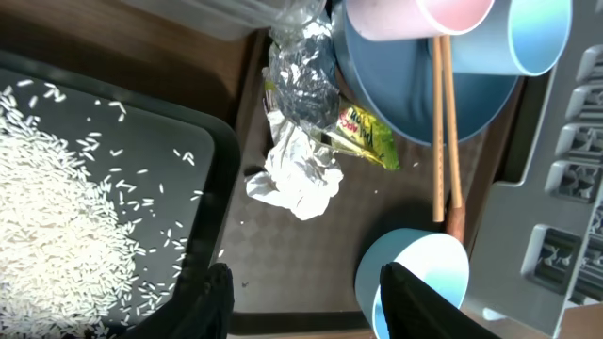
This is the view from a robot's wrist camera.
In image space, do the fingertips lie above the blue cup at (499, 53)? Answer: No.
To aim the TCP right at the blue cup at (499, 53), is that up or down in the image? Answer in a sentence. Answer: Move the hand up.
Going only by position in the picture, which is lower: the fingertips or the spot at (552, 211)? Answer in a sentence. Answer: In the picture, the fingertips appear lower than the spot at (552, 211).
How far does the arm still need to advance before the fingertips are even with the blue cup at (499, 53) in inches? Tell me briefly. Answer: Approximately 6.6 inches.
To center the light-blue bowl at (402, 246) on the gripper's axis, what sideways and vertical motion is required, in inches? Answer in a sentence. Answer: It's 3.4 inches right and 4.1 inches down.
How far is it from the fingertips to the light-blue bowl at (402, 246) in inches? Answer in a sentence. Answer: Distance is 7.7 inches.
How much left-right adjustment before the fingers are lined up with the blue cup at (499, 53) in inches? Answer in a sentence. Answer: I'd say 5.7 inches right.
